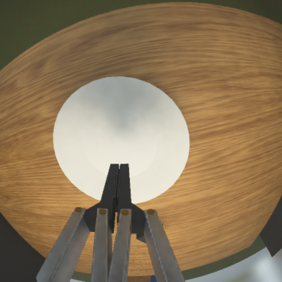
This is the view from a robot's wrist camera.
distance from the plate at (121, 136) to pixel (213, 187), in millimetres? ~182 mm
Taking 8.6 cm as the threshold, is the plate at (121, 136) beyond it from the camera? Yes.
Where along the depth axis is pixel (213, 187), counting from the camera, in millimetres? I'd estimate 220 mm.
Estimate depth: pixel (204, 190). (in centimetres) I'd estimate 22.0 cm.
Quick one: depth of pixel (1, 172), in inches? I'd estimate 8.1 in.
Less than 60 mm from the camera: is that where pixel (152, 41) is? No.
